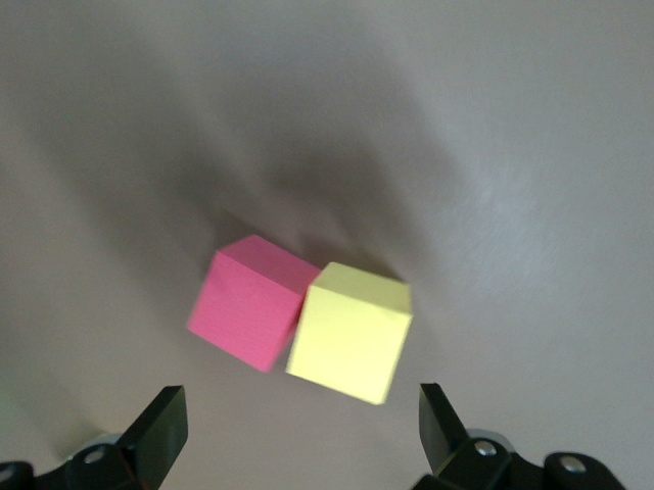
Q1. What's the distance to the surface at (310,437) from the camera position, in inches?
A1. 12.8

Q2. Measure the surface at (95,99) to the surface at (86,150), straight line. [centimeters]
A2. 4.1

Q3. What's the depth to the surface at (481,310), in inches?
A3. 10.9

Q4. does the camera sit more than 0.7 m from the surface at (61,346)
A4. no

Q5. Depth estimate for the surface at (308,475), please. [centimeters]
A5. 33.2

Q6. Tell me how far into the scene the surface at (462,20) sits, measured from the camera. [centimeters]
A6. 24.3

